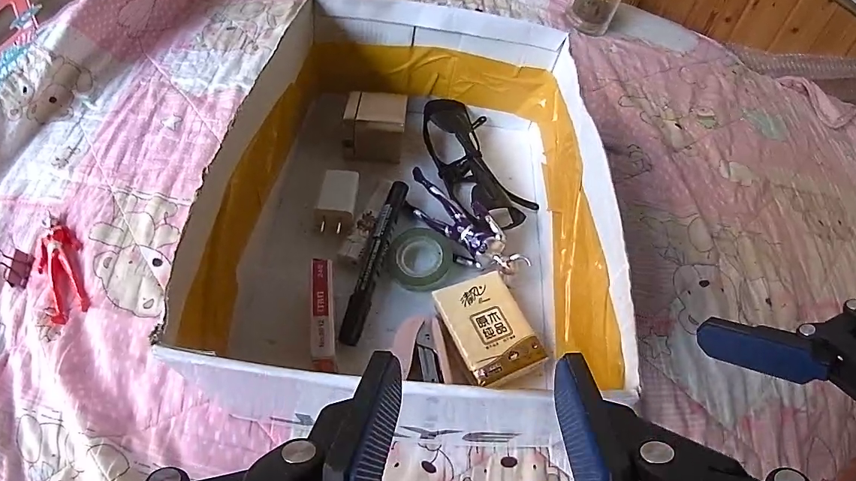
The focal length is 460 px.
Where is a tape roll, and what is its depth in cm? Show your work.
Pixel: (420, 255)
Edge pixels: (386, 259), (451, 259)
Apparent size = 451 - 386 = 65 px
Real size ≈ 4.9 cm
Distance = focal length · real size / apparent size = 460 · 4.9 / 65 = 34.7 cm
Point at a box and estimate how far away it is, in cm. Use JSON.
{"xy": [233, 333], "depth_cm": 26.8}
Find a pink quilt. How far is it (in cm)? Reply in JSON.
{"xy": [758, 201], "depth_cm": 48.5}
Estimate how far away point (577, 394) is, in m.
0.102
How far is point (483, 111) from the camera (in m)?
0.435
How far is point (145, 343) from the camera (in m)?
0.265
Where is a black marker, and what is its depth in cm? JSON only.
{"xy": [378, 242], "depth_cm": 33.6}
